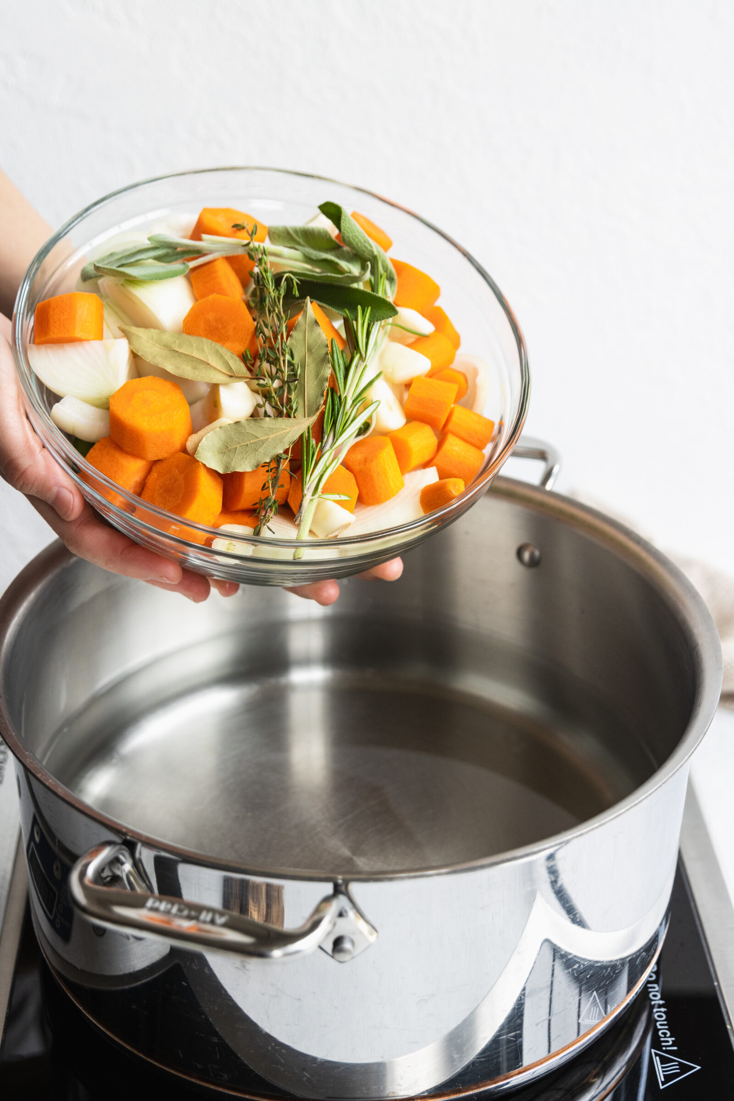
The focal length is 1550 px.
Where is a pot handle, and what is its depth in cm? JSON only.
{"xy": [208, 920], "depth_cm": 57.1}
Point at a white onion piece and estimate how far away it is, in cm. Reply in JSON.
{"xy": [84, 368], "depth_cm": 70.4}
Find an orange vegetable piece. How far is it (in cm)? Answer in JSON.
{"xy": [150, 417], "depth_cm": 68.4}
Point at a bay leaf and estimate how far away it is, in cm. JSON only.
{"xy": [186, 355], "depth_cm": 69.3}
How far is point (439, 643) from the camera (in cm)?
94.8
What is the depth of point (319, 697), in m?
0.935
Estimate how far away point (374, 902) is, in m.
0.594
